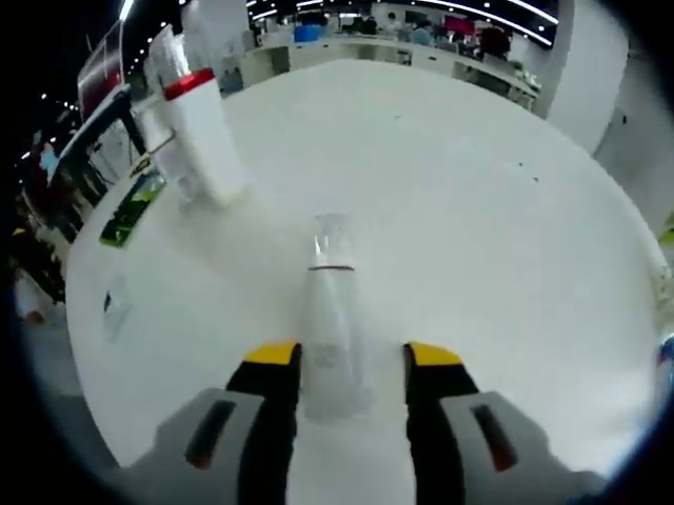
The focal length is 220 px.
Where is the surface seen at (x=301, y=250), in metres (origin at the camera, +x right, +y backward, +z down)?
(-0.036, -0.160, 0.003)

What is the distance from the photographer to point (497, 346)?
117mm

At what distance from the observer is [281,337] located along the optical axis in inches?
4.95

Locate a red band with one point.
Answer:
(190,82)

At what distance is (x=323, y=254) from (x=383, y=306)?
5.6cm

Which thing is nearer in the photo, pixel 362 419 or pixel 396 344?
pixel 362 419

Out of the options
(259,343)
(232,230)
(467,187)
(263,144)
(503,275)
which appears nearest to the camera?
(259,343)

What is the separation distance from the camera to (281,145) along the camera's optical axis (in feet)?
0.796

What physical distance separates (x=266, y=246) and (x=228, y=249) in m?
0.036

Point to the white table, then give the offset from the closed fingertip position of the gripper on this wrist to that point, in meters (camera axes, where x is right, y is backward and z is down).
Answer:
(474, 210), offset (0.106, -0.056, -0.089)

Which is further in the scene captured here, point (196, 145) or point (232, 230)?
point (232, 230)

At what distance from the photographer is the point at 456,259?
6.14 inches

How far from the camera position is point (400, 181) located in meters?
0.203

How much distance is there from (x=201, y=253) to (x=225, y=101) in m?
0.478

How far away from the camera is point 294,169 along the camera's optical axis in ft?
0.701

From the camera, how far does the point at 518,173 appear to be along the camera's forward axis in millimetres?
229

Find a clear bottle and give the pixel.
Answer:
(333, 316)

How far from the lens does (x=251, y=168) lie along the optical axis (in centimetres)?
21.8

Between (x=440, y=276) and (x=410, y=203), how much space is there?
0.234 feet

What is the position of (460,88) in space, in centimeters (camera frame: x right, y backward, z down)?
(31.9, -45.8, -45.7)
